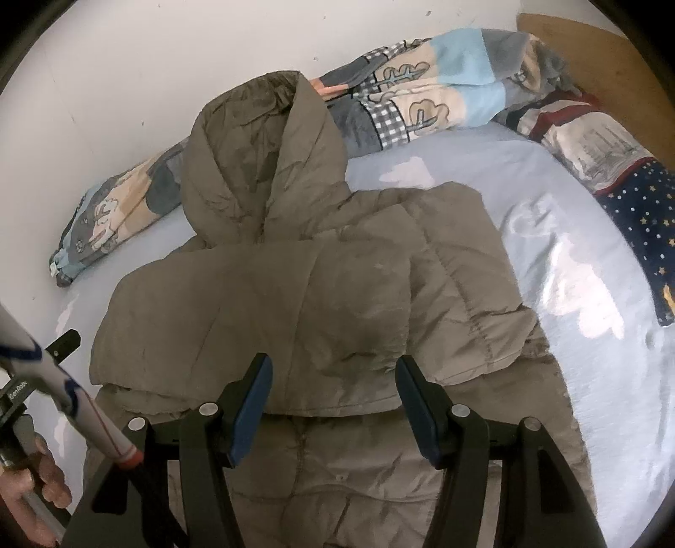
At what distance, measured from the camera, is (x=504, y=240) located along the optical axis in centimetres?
24.9

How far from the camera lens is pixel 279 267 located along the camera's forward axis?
20.8cm

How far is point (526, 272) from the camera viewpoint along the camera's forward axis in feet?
0.717

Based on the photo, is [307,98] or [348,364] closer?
[348,364]

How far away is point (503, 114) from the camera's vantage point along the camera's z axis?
42.0 cm

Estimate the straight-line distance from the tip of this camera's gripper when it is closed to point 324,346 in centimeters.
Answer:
3.3

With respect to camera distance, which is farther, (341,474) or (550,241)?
(550,241)

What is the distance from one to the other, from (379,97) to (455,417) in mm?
537

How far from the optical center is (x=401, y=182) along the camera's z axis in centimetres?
37.5

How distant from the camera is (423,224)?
0.723 feet

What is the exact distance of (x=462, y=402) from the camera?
14.6cm

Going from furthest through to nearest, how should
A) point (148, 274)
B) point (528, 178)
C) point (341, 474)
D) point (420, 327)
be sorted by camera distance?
point (528, 178), point (148, 274), point (420, 327), point (341, 474)

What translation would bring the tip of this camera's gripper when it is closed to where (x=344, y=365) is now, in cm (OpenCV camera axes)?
(0.6, 0.9, 2.4)

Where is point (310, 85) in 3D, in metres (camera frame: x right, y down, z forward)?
(-0.034, -0.304, 0.295)

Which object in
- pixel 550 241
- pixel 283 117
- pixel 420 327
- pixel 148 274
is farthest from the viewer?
pixel 283 117

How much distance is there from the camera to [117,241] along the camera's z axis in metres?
0.545

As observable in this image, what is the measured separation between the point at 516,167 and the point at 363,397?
44.9 centimetres

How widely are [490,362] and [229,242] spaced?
0.319 meters

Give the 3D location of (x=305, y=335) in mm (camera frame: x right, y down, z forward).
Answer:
(-19, 30, 169)

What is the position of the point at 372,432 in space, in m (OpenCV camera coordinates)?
(0.025, 0.092, 0.150)

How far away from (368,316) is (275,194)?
0.237 metres

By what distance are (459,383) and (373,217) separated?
0.559 ft

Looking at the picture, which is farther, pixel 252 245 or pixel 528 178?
pixel 528 178

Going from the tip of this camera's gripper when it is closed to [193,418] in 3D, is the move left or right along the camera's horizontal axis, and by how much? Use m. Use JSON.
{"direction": "left", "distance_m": 0.046}

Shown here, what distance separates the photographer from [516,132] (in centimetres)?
41.2

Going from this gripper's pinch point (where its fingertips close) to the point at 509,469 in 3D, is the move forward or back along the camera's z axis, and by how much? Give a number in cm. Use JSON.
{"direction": "back", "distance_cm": 7.8}

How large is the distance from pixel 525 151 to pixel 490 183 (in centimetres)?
18.7
